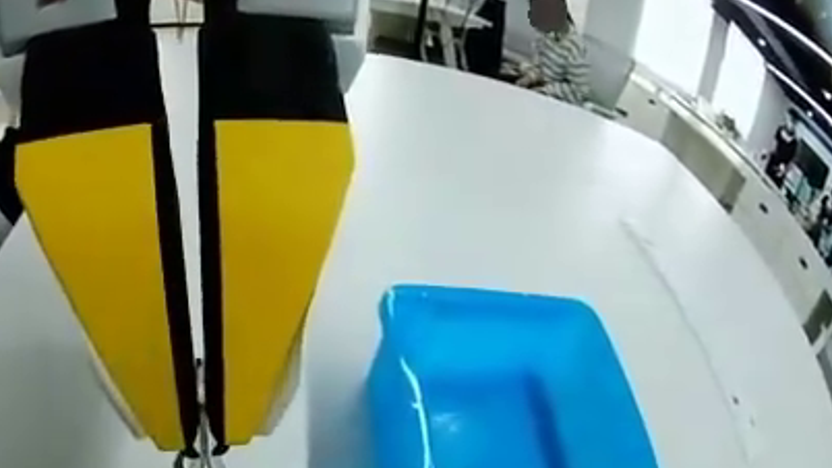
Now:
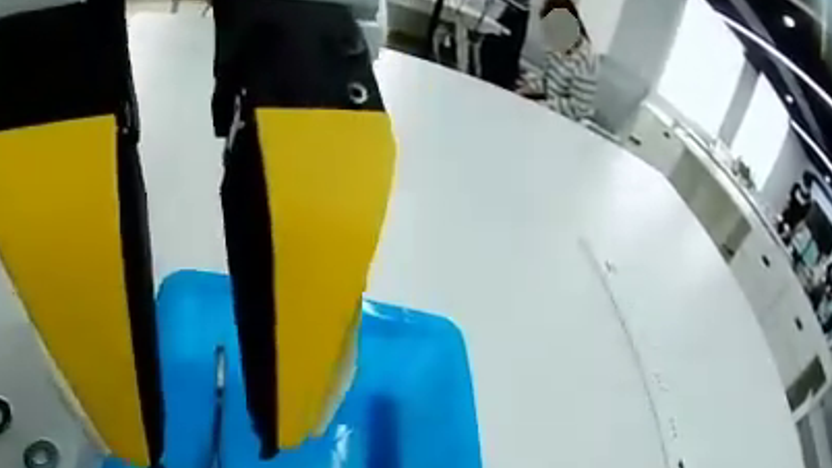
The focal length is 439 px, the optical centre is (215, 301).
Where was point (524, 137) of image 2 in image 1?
[547, 132]
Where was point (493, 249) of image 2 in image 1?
[561, 241]
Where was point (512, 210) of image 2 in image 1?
[562, 203]
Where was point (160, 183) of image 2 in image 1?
hidden
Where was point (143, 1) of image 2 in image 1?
hidden
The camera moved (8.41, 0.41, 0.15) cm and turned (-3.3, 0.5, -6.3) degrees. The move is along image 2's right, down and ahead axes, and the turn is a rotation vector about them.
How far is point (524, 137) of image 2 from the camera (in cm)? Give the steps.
In image 1: (547, 132)
Lens distortion: too large to triangulate
Depth by eye ≈ 45.1 cm
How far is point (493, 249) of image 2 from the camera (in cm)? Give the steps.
In image 1: (561, 241)
Lens distortion: too large to triangulate
Depth by eye ≈ 28.1 cm
